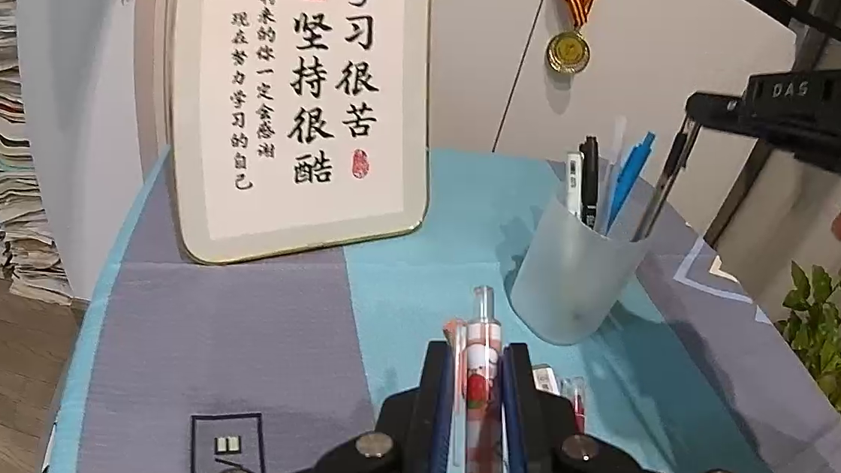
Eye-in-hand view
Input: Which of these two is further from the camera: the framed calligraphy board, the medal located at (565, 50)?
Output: The medal
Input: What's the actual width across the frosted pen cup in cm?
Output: About 6.9 centimetres
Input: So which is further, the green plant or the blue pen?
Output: The green plant
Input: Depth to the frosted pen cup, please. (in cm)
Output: About 28.1 centimetres
